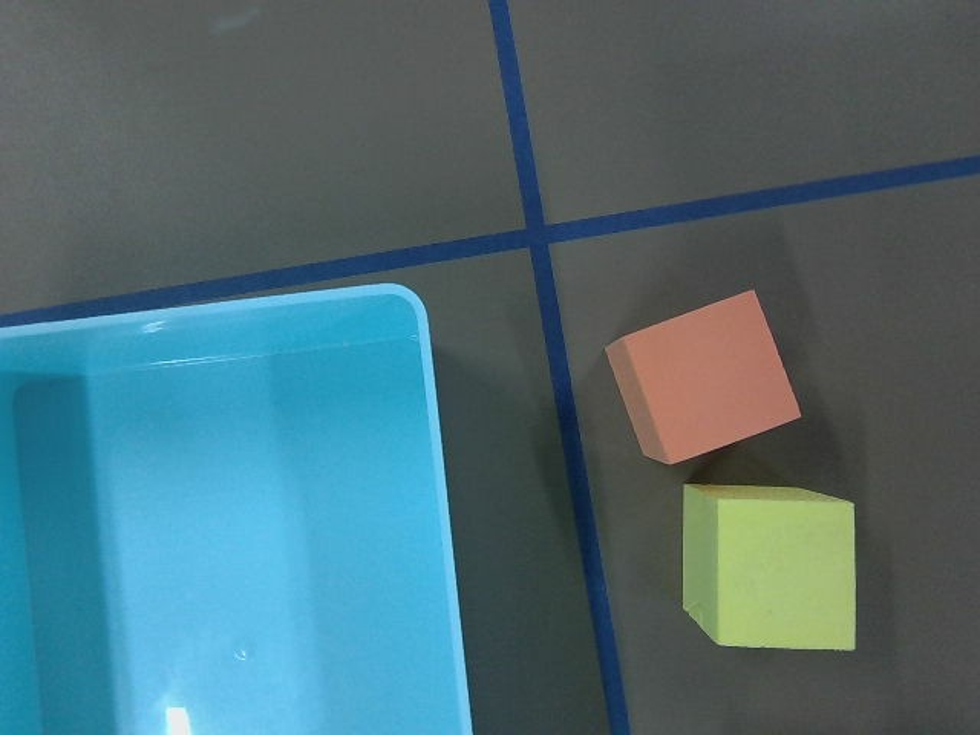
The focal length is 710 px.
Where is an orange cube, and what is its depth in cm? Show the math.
Position in the image: (702, 382)
Edge pixels: (626, 408), (777, 352)
Apparent size = √((777 - 626)² + (408 - 352)²) = 161 px
True size ≈ 7.5 cm
Distance from the camera = focal length × true size / apparent size = 710 × 7.5 / 161 = 33.1 cm
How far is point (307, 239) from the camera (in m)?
0.380
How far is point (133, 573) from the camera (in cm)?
37.2
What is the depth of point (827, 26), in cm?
37.9
